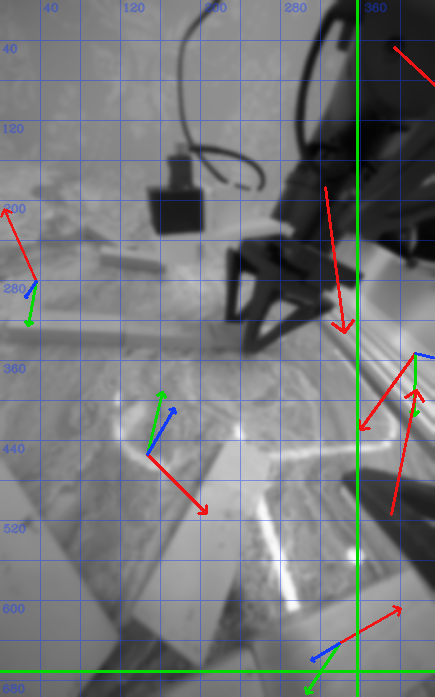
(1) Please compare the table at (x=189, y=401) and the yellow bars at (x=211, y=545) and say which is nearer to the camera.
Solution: The yellow bars
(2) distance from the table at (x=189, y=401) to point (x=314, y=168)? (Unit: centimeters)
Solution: About 18.1 centimetres
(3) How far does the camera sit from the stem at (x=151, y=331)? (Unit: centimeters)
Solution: About 21.0 centimetres
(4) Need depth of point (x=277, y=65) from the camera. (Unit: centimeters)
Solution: About 56.1 centimetres
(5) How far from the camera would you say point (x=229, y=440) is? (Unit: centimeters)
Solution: About 15.3 centimetres
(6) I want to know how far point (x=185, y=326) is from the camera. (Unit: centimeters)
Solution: About 22.8 centimetres
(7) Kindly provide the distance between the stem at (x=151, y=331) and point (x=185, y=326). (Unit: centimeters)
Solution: About 3.2 centimetres
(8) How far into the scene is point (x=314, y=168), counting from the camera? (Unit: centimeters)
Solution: About 16.3 centimetres
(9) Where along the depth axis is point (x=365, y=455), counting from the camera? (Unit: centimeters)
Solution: About 19.0 centimetres
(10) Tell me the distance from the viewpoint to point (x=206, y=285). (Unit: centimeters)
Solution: About 33.1 centimetres
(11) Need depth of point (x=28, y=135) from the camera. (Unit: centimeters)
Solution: About 54.7 centimetres
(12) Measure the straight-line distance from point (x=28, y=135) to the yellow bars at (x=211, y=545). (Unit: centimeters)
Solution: About 81.9 centimetres
